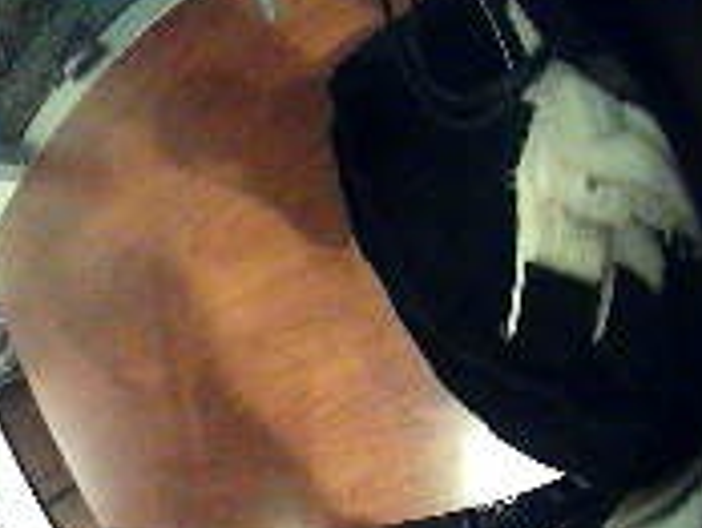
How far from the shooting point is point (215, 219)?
0.891ft

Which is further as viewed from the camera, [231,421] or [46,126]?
[46,126]

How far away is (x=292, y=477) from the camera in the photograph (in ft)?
0.84

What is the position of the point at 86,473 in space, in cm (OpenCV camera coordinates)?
(-38.8, 31.6, 26.2)

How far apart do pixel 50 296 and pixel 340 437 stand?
0.42m

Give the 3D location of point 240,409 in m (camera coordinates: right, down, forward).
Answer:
(-0.100, 0.140, 0.261)

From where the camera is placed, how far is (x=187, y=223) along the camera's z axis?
27.2cm

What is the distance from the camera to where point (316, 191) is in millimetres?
268

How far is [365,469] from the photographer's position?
254 mm

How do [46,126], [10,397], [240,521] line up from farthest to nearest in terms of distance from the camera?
[10,397]
[46,126]
[240,521]

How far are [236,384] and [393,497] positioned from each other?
192 mm

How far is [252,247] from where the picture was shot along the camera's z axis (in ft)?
0.88

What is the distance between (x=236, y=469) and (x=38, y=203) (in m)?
0.46

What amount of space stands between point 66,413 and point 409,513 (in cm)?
49.2

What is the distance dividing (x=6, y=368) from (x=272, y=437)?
1.90 m

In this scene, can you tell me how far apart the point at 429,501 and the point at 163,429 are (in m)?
0.30

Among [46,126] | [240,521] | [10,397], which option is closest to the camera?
[240,521]

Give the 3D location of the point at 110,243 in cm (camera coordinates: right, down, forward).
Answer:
(-25.4, -4.3, 27.6)

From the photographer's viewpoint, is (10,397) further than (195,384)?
Yes

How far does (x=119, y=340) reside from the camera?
271mm

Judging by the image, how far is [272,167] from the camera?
0.889 feet

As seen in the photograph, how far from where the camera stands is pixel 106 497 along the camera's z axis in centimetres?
25.9
